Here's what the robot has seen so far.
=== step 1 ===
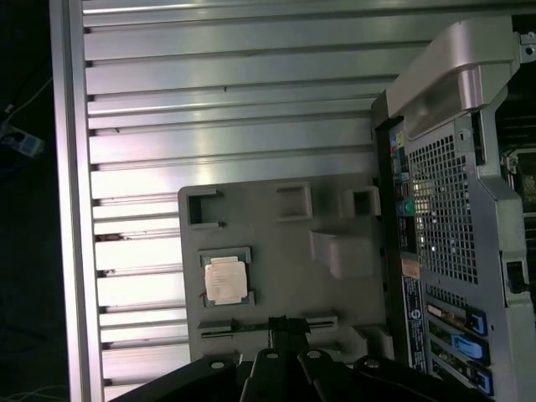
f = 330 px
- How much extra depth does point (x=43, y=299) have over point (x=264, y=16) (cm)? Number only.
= 76.5
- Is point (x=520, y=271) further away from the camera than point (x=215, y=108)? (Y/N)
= N
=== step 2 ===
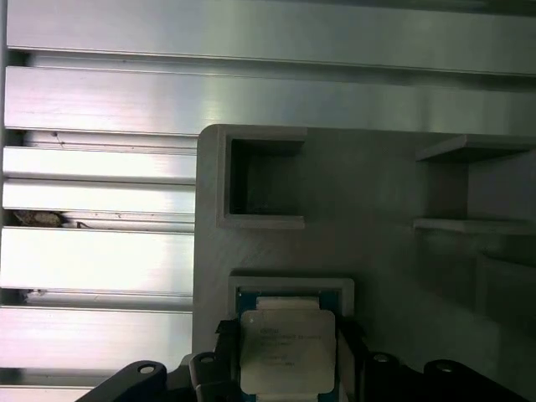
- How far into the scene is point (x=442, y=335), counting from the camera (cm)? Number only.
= 16.5
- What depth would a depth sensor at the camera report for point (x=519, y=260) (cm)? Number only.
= 16.6
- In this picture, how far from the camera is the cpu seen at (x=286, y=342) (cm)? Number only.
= 14.1
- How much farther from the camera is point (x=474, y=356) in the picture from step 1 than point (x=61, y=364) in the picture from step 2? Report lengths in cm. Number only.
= 6.9
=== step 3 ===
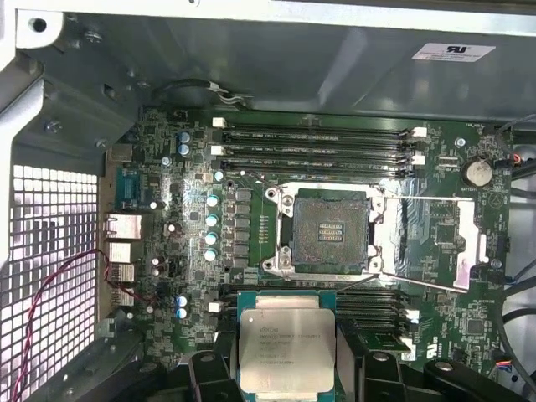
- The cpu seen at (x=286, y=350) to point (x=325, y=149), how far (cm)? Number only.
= 16.0
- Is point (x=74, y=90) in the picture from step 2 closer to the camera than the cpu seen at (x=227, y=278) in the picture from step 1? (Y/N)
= Y
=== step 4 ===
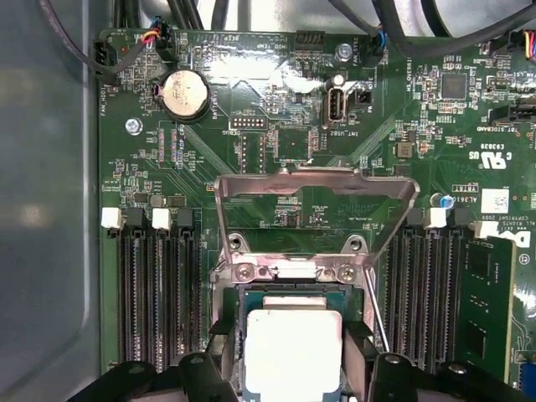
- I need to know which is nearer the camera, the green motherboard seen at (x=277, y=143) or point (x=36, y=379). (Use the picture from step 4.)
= point (x=36, y=379)
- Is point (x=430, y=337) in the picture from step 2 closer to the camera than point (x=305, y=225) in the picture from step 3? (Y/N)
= Y
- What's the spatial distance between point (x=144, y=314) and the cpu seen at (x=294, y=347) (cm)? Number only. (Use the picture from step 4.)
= 7.0
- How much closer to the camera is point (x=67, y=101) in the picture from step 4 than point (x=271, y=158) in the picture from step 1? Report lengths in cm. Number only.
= 24.5
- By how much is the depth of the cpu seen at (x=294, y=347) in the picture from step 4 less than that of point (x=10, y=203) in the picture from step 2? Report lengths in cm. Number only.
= 2.2
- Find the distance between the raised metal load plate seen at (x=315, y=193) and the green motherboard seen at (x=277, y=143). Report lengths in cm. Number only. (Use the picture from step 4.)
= 2.9
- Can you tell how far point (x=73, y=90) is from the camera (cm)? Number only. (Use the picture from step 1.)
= 37.6
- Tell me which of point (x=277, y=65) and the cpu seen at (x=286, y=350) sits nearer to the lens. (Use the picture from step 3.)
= cpu seen at (x=286, y=350)
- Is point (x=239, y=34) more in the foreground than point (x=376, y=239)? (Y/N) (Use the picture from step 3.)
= Y
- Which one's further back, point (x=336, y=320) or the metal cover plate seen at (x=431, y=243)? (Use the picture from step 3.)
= metal cover plate seen at (x=431, y=243)
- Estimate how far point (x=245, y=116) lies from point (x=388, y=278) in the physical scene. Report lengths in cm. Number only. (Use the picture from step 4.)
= 10.0
